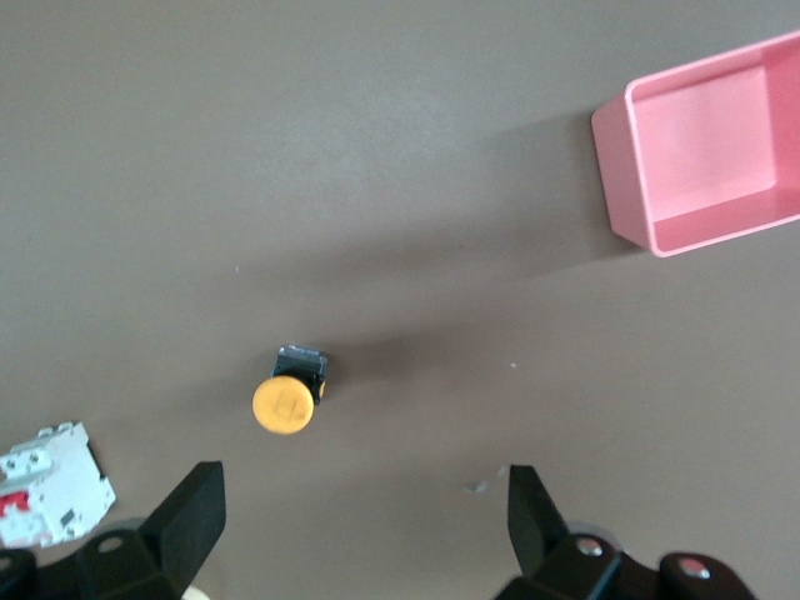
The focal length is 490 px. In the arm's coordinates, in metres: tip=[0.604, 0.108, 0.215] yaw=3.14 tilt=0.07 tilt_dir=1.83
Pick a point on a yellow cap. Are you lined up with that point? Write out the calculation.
Yellow cap: pixel (281, 399)
Going straight down, the gripper lands at: (381, 327)
Offset right in the image ≈ -0.063 m
Offset up in the image ≈ -0.027 m
Image right, in the arm's axes = (cos(yaw), sin(yaw)) = (cos(3.14), sin(3.14)) = (-1.000, 0.002)
Image up, in the arm's axes = (-sin(yaw), cos(yaw)) = (-0.002, -1.000)
Move = offset right * image right + offset up * image up = -0.063 * (-1.000, 0.002) + (-0.027) * (-0.002, -1.000) = (0.063, 0.027) m
Target = tip + move = (0.604, 0.108) + (0.063, 0.027) = (0.667, 0.135) m
Distance to move = sqrt(0.063^2 + 0.027^2) = 0.069 m
Lined up (within 0.02 m)? 0.069 >= 0.02, so no
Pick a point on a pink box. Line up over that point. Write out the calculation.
Pink box: pixel (698, 140)
Going straight down, the gripper lands at: (381, 327)
Offset right in the image ≈ 0.238 m
Offset up in the image ≈ 0.138 m
Image right, in the arm's axes = (cos(yaw), sin(yaw)) = (cos(3.14), sin(3.14)) = (-1.000, 0.002)
Image up, in the arm's axes = (-sin(yaw), cos(yaw)) = (-0.002, -1.000)
Move = offset right * image right + offset up * image up = 0.238 * (-1.000, 0.002) + 0.138 * (-0.002, -1.000) = (-0.238, -0.138) m
Target = tip + move = (0.604, 0.108) + (-0.238, -0.138) = (0.366, -0.030) m
Distance to move = sqrt((-0.238)^2 + (-0.138)^2) = 0.275 m
Lined up to begin with (within 0.02 m)? 0.275 >= 0.02, so no
